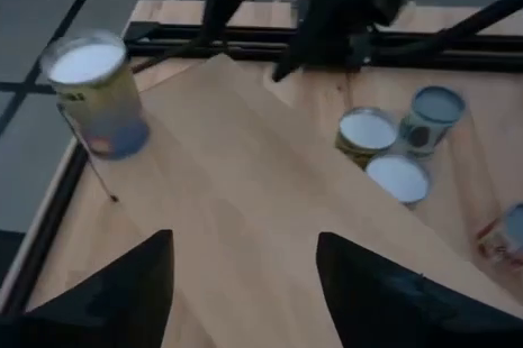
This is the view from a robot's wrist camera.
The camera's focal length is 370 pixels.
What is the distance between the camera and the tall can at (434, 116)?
From the viewpoint of this photo, the tall can at (434, 116) is 18 inches away.
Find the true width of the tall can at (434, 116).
The estimated width of the tall can at (434, 116) is 2 inches.
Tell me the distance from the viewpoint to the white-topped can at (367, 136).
The distance from the camera to the white-topped can at (367, 136) is 16 inches.
